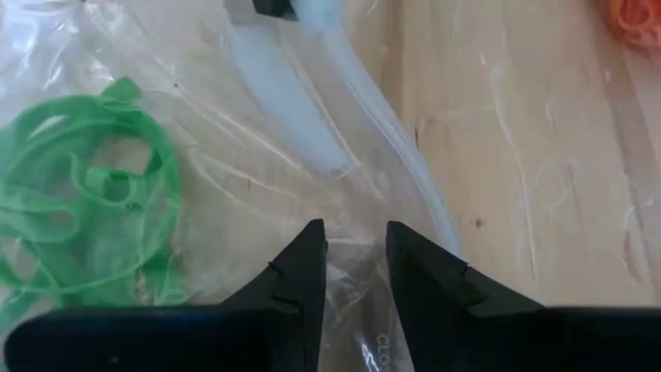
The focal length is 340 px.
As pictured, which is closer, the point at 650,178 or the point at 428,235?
the point at 428,235

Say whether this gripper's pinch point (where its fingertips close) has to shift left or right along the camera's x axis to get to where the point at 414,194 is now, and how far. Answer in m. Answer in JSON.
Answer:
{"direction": "right", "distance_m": 0.019}

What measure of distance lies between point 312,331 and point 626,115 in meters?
0.161

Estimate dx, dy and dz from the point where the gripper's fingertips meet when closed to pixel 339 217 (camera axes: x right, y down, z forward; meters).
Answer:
(-0.007, -0.008, 0.002)

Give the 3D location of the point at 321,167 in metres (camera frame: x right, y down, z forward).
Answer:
(-0.002, -0.006, 0.115)

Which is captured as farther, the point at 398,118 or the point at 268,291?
the point at 398,118

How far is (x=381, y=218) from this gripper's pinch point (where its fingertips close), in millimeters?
11

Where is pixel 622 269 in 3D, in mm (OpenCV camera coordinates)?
(106, 30, 120)

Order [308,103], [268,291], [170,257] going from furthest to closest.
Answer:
[308,103] → [170,257] → [268,291]

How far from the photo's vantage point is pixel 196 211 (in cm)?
10.6

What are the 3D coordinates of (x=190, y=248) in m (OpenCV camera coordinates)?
(-0.042, 0.019, 0.102)

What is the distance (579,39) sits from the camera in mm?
154

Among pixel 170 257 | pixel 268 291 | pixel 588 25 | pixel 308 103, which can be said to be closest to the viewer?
pixel 268 291

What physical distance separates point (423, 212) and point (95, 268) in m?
0.104

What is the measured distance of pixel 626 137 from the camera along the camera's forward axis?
13.9 cm

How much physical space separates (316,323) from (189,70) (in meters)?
0.097

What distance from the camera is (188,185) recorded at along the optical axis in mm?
108

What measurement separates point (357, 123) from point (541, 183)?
0.242 feet

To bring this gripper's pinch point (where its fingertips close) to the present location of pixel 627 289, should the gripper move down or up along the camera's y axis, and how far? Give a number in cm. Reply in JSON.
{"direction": "down", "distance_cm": 1.9}

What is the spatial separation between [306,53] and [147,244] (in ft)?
0.287

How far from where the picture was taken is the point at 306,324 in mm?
65

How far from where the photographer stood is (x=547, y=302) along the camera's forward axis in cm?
11.2

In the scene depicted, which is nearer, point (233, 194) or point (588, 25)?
point (233, 194)

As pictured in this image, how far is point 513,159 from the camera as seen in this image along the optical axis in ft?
0.421

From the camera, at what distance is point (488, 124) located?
5.19 inches

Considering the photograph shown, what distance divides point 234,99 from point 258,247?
0.174ft

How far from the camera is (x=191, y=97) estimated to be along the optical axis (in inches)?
4.64
